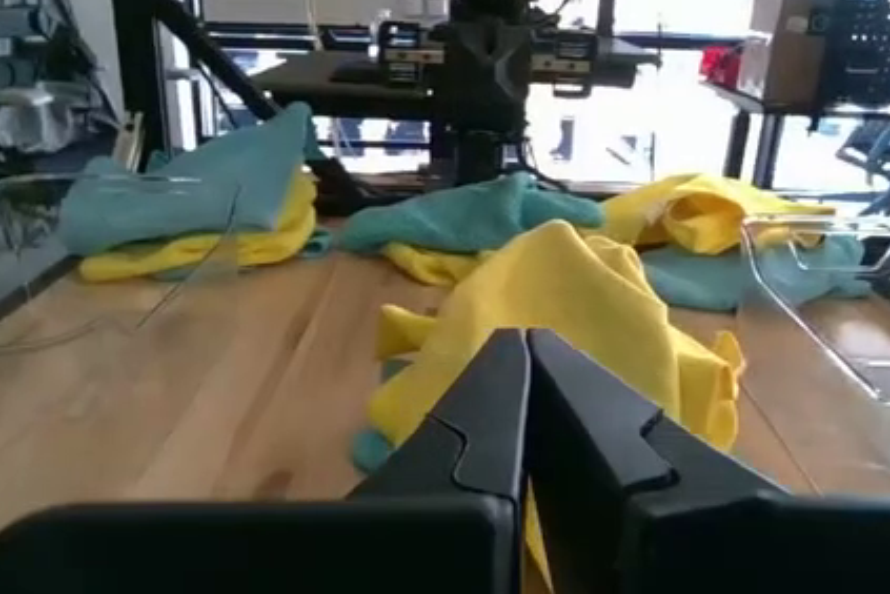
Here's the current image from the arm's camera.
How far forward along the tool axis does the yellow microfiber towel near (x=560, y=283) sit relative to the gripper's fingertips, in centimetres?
22.7cm
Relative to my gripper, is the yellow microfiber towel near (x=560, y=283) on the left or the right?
right
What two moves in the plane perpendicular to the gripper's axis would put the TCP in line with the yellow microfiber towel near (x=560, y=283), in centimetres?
3.7cm to the right, 8.8cm down
